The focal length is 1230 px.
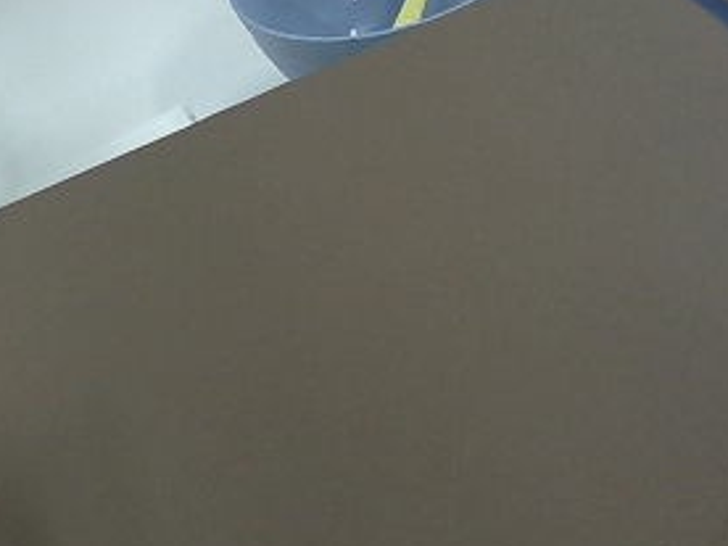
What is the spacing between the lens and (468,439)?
432mm

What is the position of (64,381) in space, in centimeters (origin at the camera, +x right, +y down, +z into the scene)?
(-12.3, 4.5, 50.4)

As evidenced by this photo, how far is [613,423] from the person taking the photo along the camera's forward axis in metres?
0.421

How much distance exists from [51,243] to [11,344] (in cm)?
6.1

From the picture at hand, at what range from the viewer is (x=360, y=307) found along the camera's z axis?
19.23 inches

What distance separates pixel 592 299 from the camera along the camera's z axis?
46.1 centimetres

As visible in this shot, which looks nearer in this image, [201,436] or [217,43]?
[201,436]

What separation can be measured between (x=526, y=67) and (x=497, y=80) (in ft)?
0.049

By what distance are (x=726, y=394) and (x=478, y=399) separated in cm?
8.3

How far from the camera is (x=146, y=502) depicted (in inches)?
17.69

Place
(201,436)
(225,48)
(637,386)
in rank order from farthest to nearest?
(225,48), (201,436), (637,386)

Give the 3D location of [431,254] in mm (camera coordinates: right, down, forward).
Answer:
(27, -8, 499)

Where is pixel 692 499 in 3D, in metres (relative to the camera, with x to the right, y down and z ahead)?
(0.101, 0.070, 0.395)

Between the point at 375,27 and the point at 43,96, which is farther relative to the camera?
the point at 43,96

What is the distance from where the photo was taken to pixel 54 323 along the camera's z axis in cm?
53.1

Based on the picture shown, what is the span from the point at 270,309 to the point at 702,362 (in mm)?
170

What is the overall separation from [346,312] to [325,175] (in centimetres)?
8.7

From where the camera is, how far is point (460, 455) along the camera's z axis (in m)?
0.429

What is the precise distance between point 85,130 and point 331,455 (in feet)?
1.468

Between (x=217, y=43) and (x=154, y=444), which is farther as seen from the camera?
(x=217, y=43)

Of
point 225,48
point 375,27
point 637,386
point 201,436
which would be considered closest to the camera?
point 637,386

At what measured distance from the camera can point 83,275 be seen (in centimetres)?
54.8

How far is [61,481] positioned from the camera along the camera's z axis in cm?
46.7
